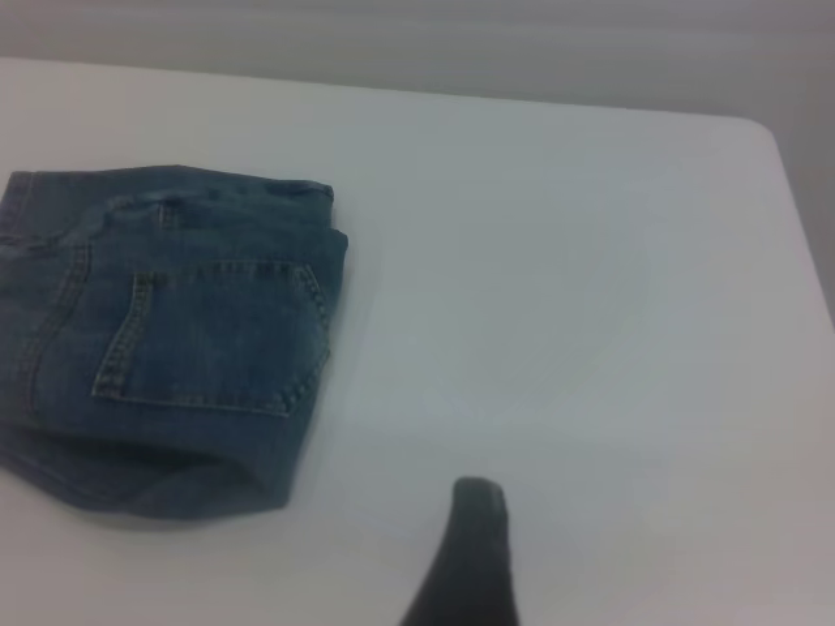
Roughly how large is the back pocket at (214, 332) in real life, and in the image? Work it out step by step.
Real span ≈ 12.7 cm
Edge pixels: (122, 324), (326, 342)
Span in the image = sqrt((326 - 122)^2 + (342 - 324)^2) = 205 px
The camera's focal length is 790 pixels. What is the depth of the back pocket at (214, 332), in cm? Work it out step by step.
Distance = focal length * real span / span in the image = 790 * 12.7 / 205 = 48.9 cm
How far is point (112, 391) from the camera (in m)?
0.458
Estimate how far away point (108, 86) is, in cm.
75.4
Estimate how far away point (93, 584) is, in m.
0.445
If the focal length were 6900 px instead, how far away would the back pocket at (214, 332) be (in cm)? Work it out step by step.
Distance = focal length * real span / span in the image = 6900 * 12.7 / 205 = 427.5 cm
